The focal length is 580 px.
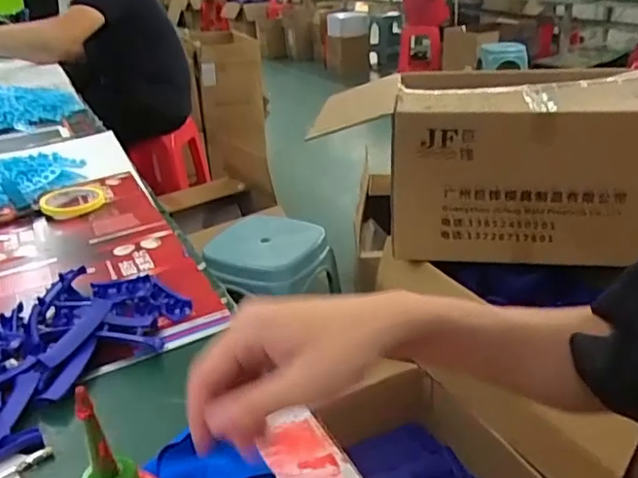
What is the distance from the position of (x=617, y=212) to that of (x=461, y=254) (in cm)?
31.1

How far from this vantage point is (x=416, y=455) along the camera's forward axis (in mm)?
1216

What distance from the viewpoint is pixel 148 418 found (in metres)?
0.530

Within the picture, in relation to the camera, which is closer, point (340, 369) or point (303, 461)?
point (340, 369)

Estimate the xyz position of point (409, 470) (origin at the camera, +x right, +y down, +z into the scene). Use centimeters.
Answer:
(18.5, 47.1, 118.1)

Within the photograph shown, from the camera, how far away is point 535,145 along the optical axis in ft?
3.693

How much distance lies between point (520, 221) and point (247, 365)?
973 mm

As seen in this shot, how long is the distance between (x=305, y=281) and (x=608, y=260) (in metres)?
0.687

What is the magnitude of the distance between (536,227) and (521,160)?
0.482 ft

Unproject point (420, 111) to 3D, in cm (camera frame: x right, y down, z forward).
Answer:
(19.9, -25.0, 113.9)

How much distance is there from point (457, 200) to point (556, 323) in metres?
0.802

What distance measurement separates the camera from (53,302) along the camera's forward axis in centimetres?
67.3

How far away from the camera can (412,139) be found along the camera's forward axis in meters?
1.135

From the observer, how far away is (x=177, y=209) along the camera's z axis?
207.9cm

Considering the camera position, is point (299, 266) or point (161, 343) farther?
point (299, 266)

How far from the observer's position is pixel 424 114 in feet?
3.630

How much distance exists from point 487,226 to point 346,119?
53.7 centimetres

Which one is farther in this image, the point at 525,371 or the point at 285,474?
the point at 285,474

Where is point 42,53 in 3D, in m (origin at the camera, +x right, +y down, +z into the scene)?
(-0.974, -0.652, 2.076)

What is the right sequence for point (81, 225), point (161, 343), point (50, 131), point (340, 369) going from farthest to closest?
point (50, 131) > point (81, 225) > point (161, 343) > point (340, 369)

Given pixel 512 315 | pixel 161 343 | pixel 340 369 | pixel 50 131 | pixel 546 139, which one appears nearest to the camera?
pixel 340 369

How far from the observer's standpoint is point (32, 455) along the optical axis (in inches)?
19.04

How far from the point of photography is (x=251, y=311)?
0.341 meters
